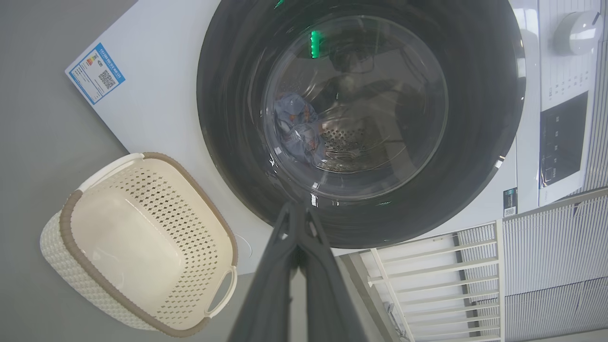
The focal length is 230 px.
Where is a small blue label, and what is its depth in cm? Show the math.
Position in the image: (96, 74)
Edge pixels: (83, 57), (110, 91)
Apparent size = √((110 - 83)² + (91 - 57)²) = 43 px
Real size ≈ 7.2 cm
Distance = focal length · real size / apparent size = 230 · 7.2 / 43 = 38.5 cm
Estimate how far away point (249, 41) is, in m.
0.321
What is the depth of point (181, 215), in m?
0.498
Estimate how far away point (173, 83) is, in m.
0.395
